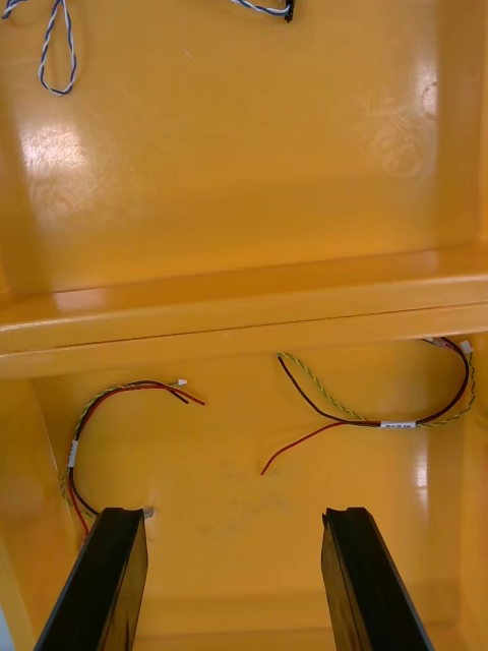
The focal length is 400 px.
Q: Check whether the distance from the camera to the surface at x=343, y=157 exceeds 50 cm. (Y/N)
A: N.
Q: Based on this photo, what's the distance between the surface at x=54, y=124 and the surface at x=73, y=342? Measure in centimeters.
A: 13.3
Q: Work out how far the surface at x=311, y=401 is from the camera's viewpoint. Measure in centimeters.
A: 27.9
